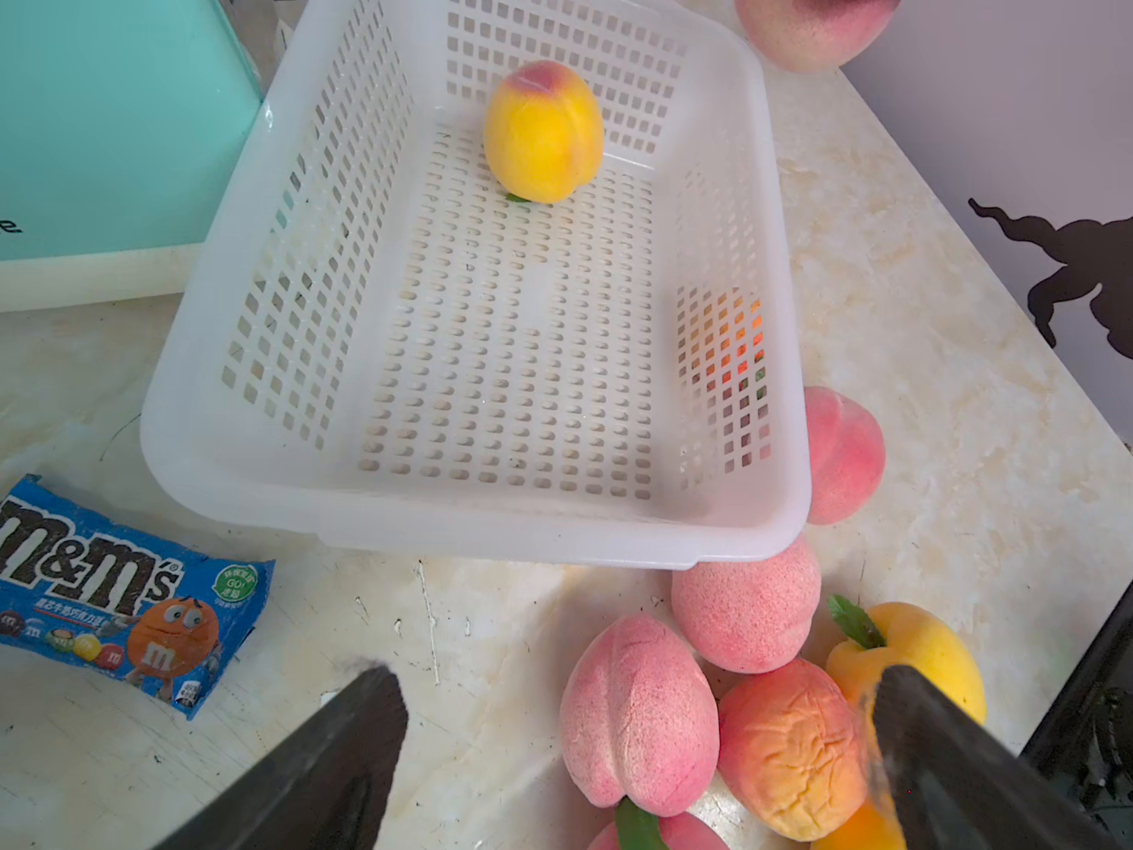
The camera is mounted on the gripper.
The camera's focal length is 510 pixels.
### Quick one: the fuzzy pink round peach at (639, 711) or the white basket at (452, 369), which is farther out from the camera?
The white basket.

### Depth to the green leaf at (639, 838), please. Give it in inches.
About 8.1 in.

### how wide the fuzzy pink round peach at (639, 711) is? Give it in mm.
About 71 mm.

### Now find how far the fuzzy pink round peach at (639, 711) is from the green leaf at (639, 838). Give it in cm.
About 4.3 cm.

